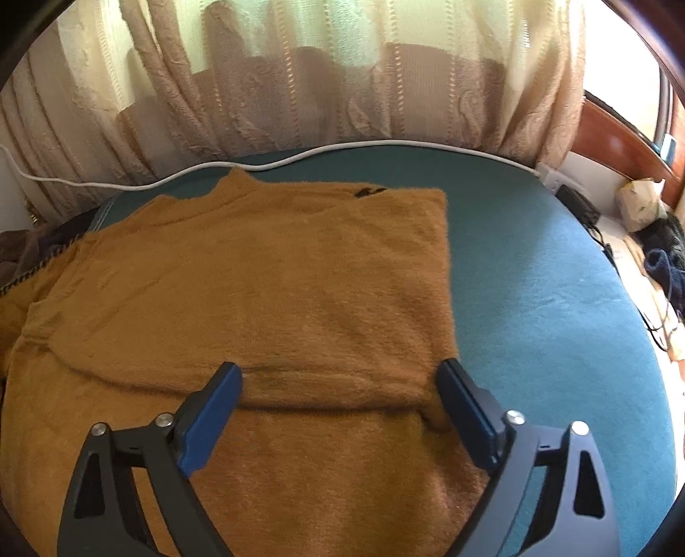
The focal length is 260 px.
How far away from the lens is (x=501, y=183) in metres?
0.231

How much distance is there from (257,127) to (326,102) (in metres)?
0.114

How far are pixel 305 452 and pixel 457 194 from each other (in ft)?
0.779

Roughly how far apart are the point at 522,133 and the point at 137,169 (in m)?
0.676

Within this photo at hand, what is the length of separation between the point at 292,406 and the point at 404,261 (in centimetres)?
9.6

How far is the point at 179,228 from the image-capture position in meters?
0.233

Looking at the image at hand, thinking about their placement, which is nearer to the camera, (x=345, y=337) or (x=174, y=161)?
(x=345, y=337)

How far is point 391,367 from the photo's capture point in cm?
10.7

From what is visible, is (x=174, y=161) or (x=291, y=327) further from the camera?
(x=174, y=161)

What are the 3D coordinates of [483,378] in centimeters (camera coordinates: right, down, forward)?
(7.4, 4.4, 11.2)

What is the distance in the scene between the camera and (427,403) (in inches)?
3.86

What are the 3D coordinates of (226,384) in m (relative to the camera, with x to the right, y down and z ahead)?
(-0.043, 0.037, 0.094)

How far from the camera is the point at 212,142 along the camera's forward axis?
1.163ft

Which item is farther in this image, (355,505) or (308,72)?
(308,72)

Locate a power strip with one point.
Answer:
(551,176)

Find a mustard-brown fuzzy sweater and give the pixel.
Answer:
(266, 300)

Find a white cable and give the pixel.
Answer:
(300,157)

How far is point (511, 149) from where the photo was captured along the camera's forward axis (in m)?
0.300

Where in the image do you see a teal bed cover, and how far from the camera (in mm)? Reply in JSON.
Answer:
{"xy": [535, 309], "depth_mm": 133}

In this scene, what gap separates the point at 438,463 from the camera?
0.087m

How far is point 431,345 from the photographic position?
0.112m
